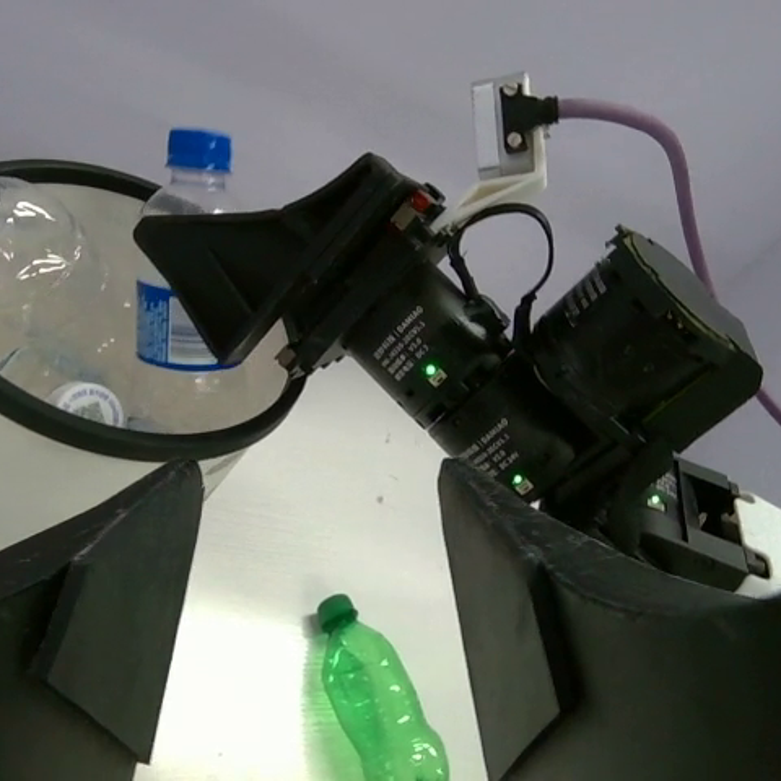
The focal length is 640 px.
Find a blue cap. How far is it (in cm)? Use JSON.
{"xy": [202, 150], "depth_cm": 29.1}
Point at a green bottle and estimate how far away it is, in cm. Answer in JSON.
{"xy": [368, 687], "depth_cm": 46.7}
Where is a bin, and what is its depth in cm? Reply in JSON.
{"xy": [4, 464], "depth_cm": 26.7}
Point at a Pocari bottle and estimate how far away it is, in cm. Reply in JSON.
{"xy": [18, 253], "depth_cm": 29.0}
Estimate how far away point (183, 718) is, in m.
0.429
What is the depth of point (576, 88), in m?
0.695
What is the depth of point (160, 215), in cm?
26.6
